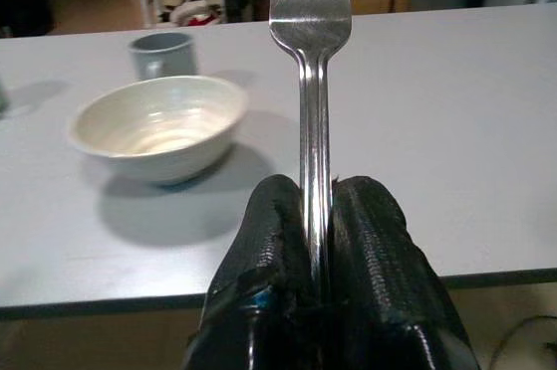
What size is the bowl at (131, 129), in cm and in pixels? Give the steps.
True span ≈ 14.0 cm
Edge pixels: (71, 129), (235, 129)
Span in the image = 235 − 71 = 164 px
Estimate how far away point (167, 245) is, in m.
0.300
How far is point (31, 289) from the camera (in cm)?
27.2
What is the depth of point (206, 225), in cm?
31.6
